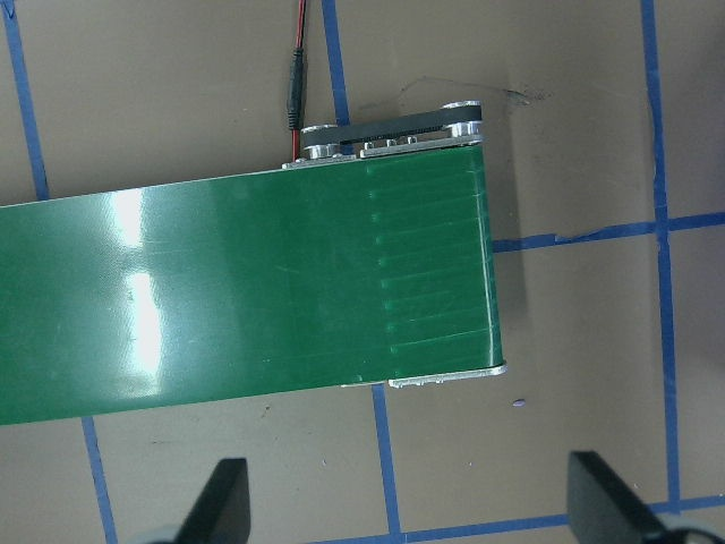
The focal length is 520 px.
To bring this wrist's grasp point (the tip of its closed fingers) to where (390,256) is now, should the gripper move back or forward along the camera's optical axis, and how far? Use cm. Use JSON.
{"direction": "forward", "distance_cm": 19.2}

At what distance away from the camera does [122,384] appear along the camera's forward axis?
36.3cm

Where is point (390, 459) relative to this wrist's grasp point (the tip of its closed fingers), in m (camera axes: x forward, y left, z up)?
(0.281, -0.007, -0.101)

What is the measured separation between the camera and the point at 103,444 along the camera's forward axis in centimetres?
44.1

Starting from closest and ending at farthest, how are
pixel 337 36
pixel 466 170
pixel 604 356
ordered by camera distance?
pixel 466 170
pixel 337 36
pixel 604 356

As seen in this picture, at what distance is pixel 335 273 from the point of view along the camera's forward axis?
1.159 feet

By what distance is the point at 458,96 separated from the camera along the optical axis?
15.80 inches

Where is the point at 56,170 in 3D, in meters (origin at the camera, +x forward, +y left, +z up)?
(0.411, 0.247, 0.077)

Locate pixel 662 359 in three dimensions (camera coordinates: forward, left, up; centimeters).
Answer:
(42.7, -23.9, -7.5)

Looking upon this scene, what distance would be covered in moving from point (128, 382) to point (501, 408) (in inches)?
11.32

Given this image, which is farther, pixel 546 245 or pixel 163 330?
pixel 546 245

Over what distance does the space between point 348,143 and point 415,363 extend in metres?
0.159

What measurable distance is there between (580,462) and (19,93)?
46.1 centimetres

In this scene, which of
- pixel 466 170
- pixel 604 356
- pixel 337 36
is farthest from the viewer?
pixel 604 356

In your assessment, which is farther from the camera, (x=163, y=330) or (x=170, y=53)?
(x=170, y=53)

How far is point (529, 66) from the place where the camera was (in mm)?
398

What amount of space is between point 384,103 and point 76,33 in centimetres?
24.1

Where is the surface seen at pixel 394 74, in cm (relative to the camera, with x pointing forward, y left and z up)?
(39.9, -1.9, 14.8)

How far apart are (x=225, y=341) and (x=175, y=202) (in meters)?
0.100

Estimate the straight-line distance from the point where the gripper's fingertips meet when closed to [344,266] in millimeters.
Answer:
204

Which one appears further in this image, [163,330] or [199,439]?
[199,439]

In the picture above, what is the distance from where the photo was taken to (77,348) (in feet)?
1.184

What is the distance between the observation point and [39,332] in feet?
1.180

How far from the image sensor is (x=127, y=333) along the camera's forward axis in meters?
0.360

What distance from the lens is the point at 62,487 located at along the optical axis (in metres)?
0.446

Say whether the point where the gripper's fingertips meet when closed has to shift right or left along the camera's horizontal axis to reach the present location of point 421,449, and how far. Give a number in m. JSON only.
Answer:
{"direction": "right", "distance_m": 0.033}

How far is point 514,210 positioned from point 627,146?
0.098 metres
